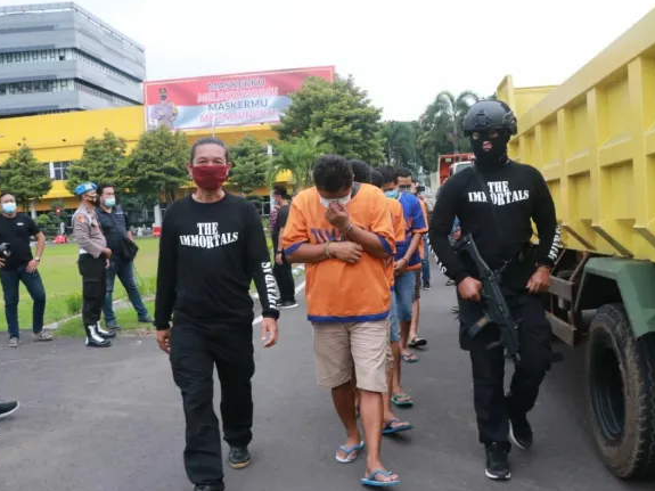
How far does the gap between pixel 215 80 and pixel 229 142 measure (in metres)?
5.31

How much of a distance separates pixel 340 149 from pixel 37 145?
29.4 m

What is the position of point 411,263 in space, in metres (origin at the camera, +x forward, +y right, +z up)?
(5.77, 0.72, -0.16)

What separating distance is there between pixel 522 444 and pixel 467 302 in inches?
39.9

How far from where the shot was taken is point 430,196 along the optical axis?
25767mm

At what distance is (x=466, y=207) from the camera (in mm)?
3914

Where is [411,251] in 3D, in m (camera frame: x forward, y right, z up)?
(5.55, 0.70, -0.05)

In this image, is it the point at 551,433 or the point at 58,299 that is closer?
the point at 551,433

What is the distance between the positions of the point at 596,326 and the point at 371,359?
1304 mm

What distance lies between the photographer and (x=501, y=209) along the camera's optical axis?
3.84m

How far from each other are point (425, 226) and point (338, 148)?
36.8m

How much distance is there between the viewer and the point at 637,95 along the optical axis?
325 cm

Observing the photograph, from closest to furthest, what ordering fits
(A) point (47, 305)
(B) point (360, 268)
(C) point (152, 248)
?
1. (B) point (360, 268)
2. (A) point (47, 305)
3. (C) point (152, 248)

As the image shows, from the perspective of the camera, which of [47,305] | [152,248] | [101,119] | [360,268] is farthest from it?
[101,119]

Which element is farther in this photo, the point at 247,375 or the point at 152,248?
the point at 152,248

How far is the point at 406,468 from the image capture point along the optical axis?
13.0ft

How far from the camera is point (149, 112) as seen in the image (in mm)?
56073

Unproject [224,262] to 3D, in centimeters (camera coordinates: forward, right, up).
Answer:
(379, -57, -10)

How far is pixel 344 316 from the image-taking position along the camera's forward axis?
3795 millimetres

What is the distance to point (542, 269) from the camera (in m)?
3.83

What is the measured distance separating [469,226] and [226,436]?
1970 millimetres

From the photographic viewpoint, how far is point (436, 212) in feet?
13.0

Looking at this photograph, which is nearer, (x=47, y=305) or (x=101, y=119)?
(x=47, y=305)
